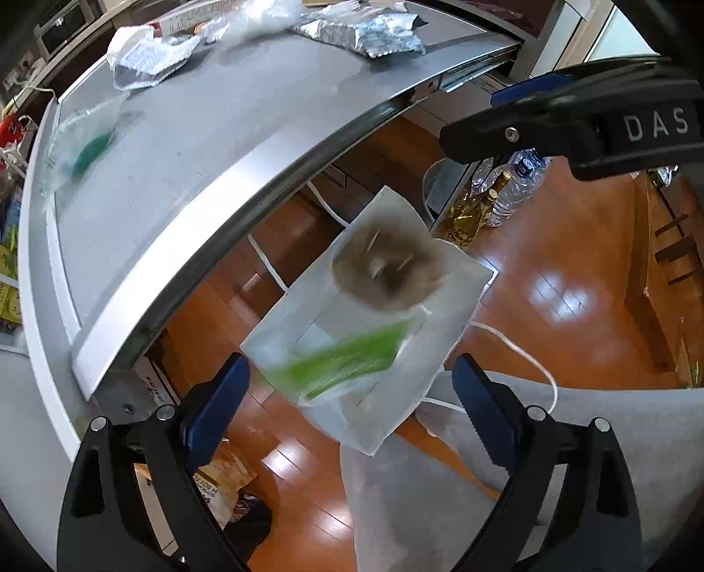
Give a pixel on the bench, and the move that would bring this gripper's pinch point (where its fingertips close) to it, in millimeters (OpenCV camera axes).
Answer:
(185,145), offset (-72, -97, -40)

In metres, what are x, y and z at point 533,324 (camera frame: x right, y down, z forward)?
(0.643, 0.125, 0.785)

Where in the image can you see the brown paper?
(383, 268)

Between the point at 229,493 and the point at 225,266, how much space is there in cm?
66.3

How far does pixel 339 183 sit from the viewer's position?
82.6 cm

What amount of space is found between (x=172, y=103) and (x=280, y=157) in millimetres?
102

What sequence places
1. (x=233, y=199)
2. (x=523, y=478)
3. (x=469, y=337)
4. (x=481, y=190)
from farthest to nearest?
(x=469, y=337) > (x=481, y=190) > (x=233, y=199) > (x=523, y=478)

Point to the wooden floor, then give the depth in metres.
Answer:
(549,281), 0.823 metres

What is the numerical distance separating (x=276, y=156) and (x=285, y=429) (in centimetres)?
78.0

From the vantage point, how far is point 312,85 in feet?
0.327

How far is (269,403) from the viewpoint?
713 mm

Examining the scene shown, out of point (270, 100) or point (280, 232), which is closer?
point (270, 100)

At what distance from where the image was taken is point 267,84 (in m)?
0.101

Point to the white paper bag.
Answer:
[433, 334]

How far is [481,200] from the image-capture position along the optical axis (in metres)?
0.637

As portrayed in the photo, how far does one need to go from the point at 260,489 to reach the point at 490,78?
1.032m

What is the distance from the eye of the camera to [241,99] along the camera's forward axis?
9.8 cm

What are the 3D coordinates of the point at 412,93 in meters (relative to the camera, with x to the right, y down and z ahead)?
(0.028, -0.086, 0.095)

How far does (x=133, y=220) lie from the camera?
0.268 feet

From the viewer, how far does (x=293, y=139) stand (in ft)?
0.267

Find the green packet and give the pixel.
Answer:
(343, 359)
